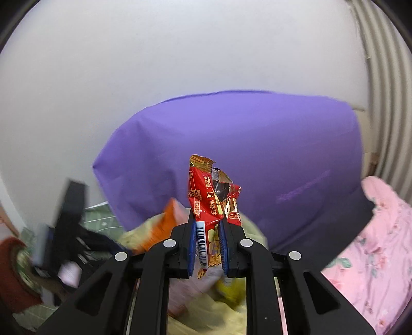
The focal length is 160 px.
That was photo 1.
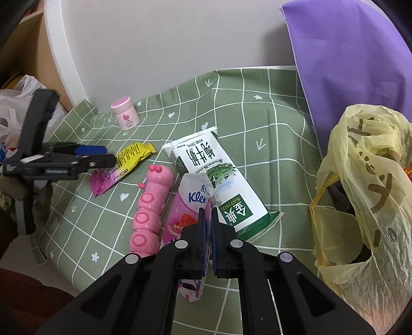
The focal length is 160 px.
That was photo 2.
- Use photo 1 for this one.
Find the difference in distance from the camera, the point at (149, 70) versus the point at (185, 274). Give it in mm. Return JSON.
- {"value_mm": 236}
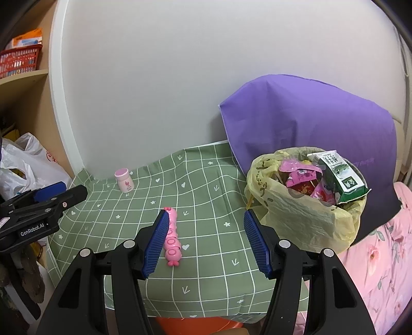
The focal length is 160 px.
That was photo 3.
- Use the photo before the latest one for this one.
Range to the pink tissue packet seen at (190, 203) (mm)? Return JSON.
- {"value_mm": 128}
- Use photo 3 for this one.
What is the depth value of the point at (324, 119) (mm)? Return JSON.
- {"value_mm": 335}
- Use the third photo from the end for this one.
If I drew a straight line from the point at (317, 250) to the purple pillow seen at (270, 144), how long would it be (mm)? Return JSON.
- {"value_mm": 390}
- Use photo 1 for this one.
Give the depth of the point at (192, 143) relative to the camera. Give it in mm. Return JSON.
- {"value_mm": 303}
